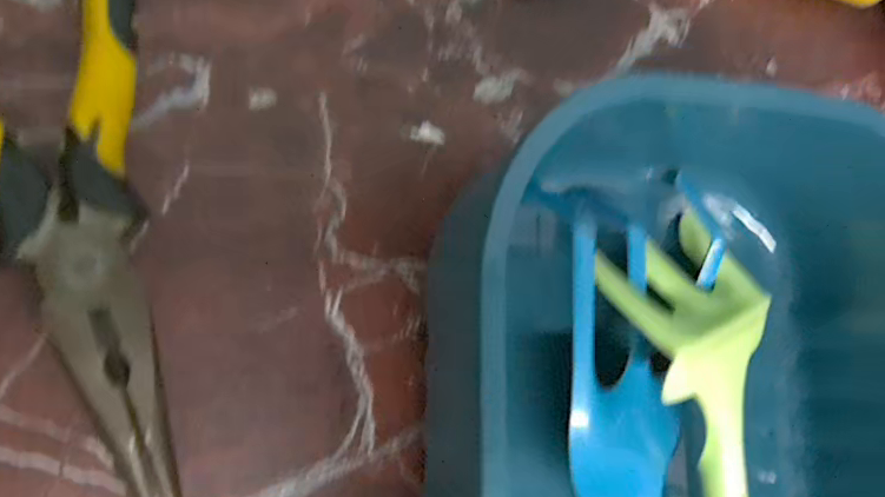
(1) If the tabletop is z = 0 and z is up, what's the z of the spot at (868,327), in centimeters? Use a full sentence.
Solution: Measured up from the tabletop, the spot at (868,327) is at 4 centimetres.
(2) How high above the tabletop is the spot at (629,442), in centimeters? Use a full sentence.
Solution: Relative to the tabletop, the height of the spot at (629,442) is 3 centimetres.
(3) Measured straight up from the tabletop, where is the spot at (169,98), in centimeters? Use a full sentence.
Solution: The spot at (169,98) is 0 centimetres above the tabletop.
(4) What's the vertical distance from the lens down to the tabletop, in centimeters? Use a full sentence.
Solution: The lens's height over the tabletop is 22 centimetres.
